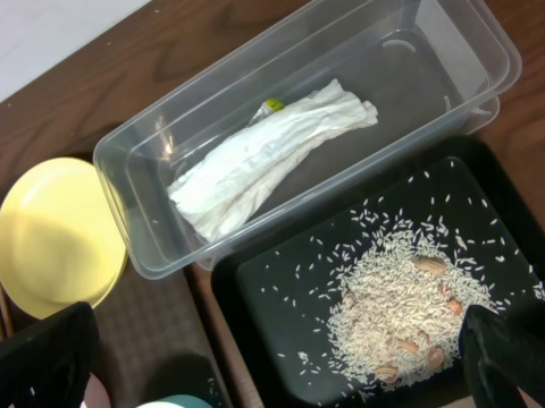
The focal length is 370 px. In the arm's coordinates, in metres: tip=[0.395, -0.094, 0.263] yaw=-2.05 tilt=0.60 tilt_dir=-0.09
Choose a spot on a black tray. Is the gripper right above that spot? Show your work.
Black tray: at (273, 324)
Spot straight below the gripper: (346, 273)
Error right in the image ≈ -0.073 m
Error up in the image ≈ -0.052 m
Image right, in the arm's axes = (cos(yaw), sin(yaw)) = (cos(-2.05), sin(-2.05)) = (-0.461, -0.887)
Image up, in the arm's axes = (-sin(yaw), cos(yaw)) = (0.887, -0.461)
Move = error right × image right + error up × image up = -0.073 × (-0.461, -0.887) + (-0.052) × (0.887, -0.461) = (-0.012, 0.089) m
New position = tip + move = (0.395, -0.094) + (-0.012, 0.089) = (0.383, -0.005) m
Distance to move = √((-0.012)² + 0.089²) = 0.090 m
Lined up (within 0.02 m)? 0.090 ≥ 0.02, so no
